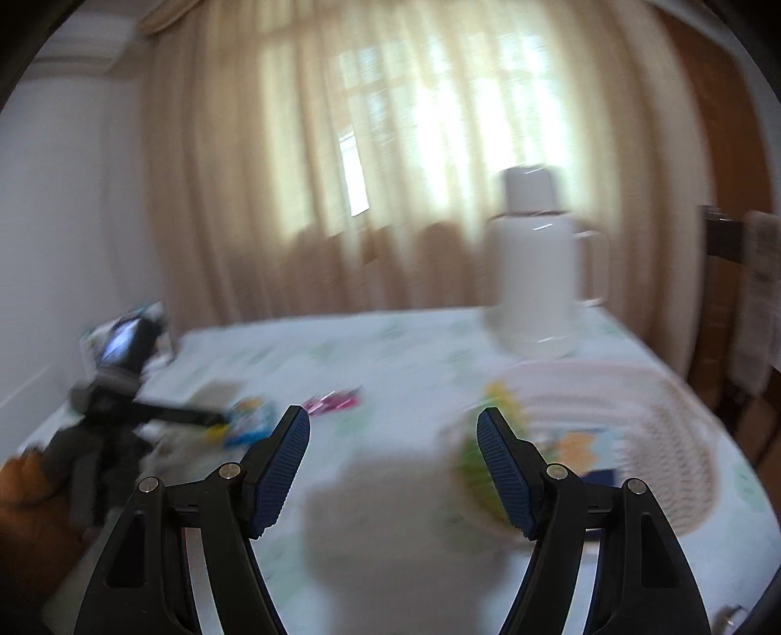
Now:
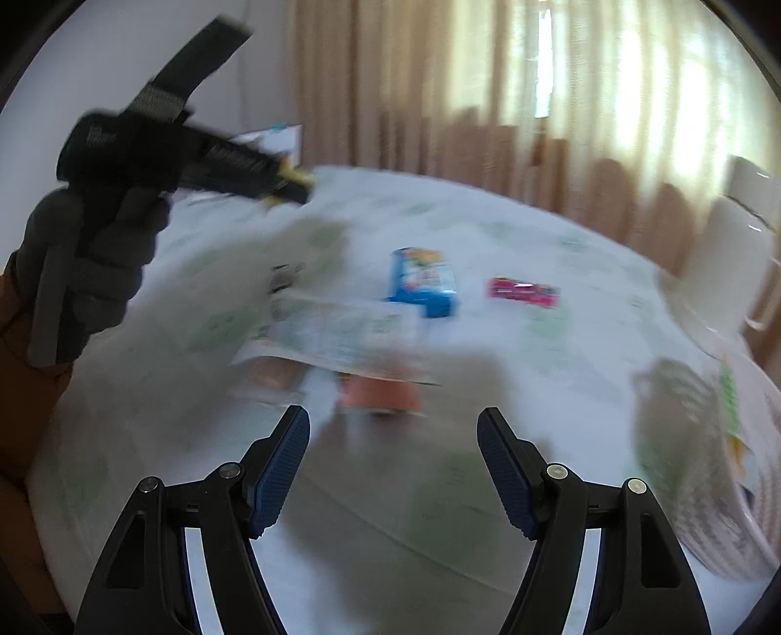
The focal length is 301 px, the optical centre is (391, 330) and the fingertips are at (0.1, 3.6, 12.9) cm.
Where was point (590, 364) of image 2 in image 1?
[392, 440]
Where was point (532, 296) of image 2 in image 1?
[337, 404]
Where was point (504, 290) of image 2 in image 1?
[314, 409]
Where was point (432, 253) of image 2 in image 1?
[257, 398]
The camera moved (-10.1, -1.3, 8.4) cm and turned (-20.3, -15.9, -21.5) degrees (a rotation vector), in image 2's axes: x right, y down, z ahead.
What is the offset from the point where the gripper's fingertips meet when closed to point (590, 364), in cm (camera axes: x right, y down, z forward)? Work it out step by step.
Same point in image 1: (392, 440)
Lens distortion: too large to triangulate
Depth ≈ 20.1 cm
Right of the camera ≈ 15.9 cm
Down from the camera ≈ 2.7 cm
From the fingertips = (right, down, depth) − fingertips = (15.9, 2.7, 20.1) − (0.1, 3.6, 12.9) = (15.8, -0.9, 7.2) cm
Between the fingers? no
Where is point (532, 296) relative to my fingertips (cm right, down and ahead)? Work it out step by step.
Same point in image 1: (337, 404)
Lens distortion: too large to triangulate
Depth ≈ 25.4 cm
Right of the camera ≈ 13.0 cm
Down from the camera ≈ -3.1 cm
From the fingertips = (right, down, depth) − fingertips = (13.0, -3.1, 25.4) − (0.1, 3.6, 12.9) = (12.9, -6.7, 12.5) cm
Between the fingers? no
